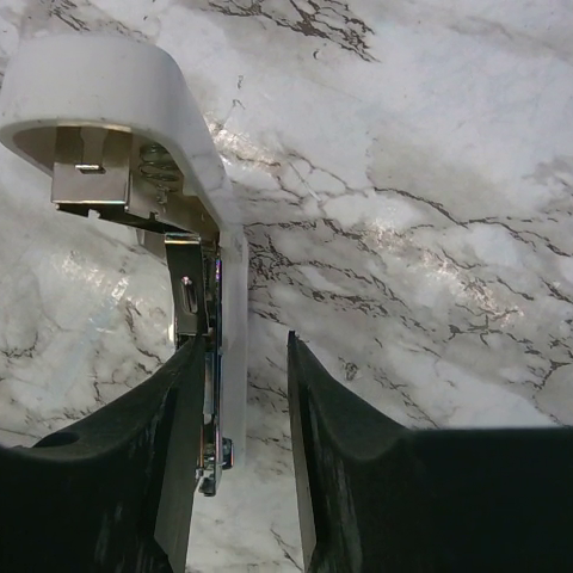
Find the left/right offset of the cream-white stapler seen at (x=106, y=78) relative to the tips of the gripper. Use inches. For the cream-white stapler seen at (x=106, y=78): 0.6 inches to the left.
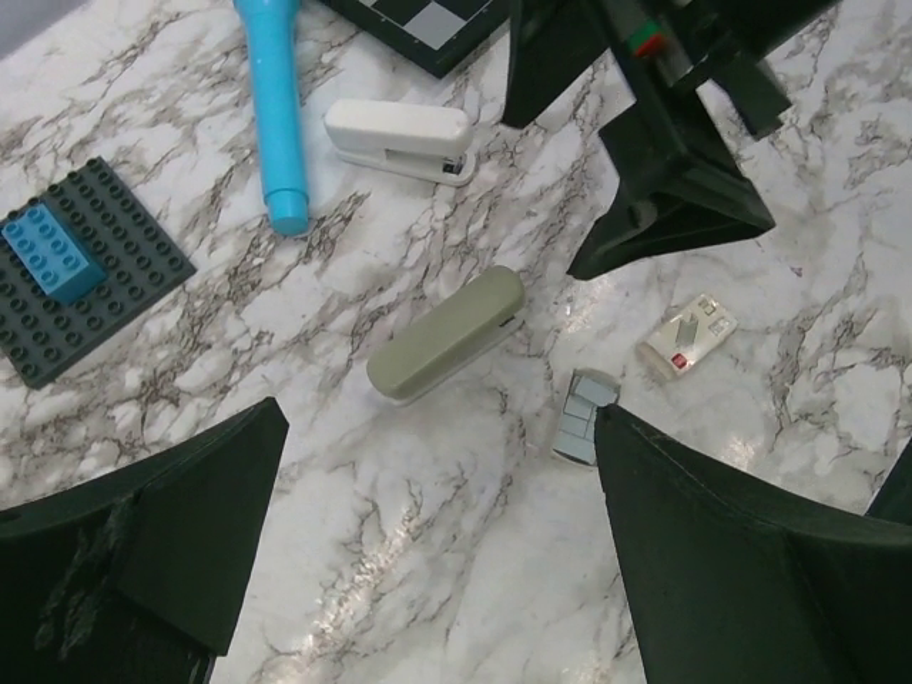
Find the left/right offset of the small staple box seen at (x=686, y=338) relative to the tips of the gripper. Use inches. For the small staple box seen at (x=686, y=338): 5.8 inches to the right.
